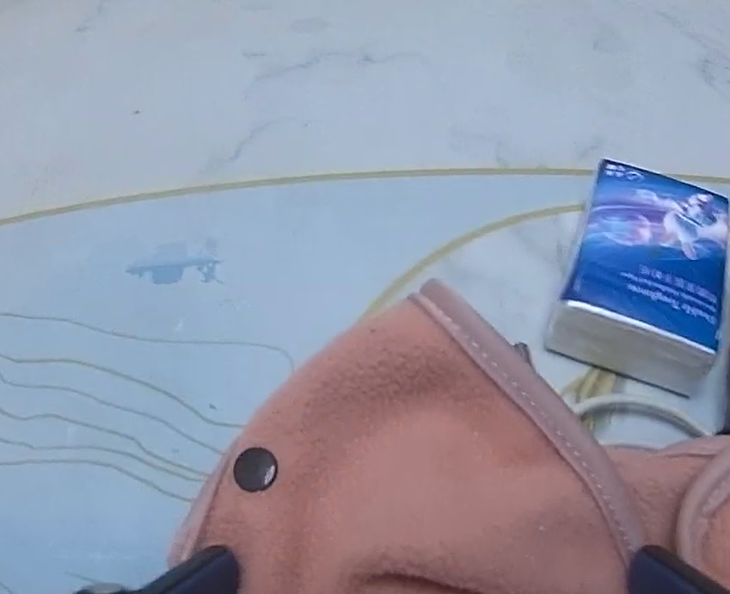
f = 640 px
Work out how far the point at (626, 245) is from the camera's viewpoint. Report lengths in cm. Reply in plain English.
Looking through the camera, the point at (626, 245) is about 18.8 centimeters away.
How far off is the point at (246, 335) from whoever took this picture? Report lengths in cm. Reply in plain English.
Seen from the camera, the point at (246, 335) lies at a depth of 20.5 centimeters.
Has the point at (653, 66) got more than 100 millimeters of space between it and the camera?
Yes.
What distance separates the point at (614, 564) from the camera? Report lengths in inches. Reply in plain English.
From the viewpoint of this photo, the point at (614, 564) is 4.6 inches away.
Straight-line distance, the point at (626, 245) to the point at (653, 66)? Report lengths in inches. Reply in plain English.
distance from the point at (626, 245) to the point at (653, 66) is roughly 6.8 inches
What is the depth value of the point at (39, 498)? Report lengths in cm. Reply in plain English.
Looking through the camera, the point at (39, 498) is about 17.4 centimeters away.
